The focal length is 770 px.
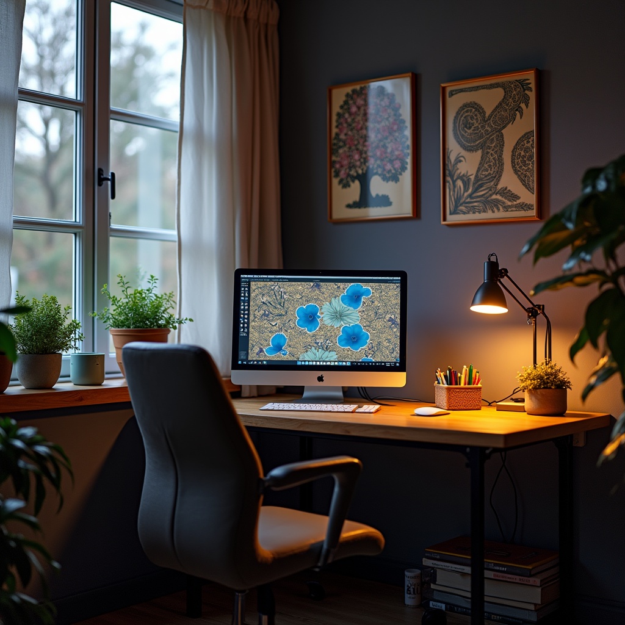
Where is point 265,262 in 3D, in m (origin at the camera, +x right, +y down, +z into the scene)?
(-0.21, -0.22, 3.33)

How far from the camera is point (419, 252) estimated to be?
10.0ft

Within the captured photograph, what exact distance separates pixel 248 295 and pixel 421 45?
4.01ft

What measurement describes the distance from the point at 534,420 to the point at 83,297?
1692 millimetres

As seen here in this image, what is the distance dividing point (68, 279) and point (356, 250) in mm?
1166

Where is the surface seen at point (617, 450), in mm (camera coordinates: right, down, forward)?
(1025, 465, 2584)

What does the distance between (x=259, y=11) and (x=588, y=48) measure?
141cm

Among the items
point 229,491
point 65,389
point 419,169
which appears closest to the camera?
point 229,491

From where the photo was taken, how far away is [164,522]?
1.93m

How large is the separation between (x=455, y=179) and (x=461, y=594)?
4.95 feet

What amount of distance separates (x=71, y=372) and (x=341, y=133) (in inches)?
57.7

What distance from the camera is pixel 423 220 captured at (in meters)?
3.05

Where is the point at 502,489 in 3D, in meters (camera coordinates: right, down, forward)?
(0.71, 0.66, 2.85)

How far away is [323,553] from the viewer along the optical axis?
193 cm

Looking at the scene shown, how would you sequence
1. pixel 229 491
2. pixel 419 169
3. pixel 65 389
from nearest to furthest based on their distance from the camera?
pixel 229 491 → pixel 65 389 → pixel 419 169

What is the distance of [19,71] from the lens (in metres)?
2.56

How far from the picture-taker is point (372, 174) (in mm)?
3160

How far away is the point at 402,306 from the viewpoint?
279cm

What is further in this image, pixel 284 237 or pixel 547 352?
pixel 284 237

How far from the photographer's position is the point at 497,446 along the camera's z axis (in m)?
2.07

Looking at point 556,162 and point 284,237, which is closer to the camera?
point 556,162

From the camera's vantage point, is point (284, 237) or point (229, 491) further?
point (284, 237)

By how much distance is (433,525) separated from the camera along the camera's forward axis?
2.99 metres
